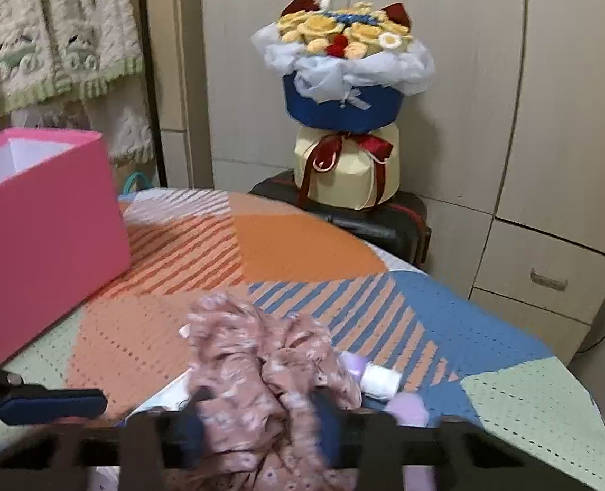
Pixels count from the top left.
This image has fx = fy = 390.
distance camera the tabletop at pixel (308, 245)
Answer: 13.8 inches
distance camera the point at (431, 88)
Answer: 28.6 inches
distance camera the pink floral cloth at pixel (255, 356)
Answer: 5.3 inches
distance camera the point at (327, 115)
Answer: 23.1 inches
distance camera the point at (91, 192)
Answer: 9.4 inches
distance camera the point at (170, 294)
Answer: 10.7 inches
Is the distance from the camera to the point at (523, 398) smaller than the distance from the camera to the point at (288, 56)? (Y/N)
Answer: Y
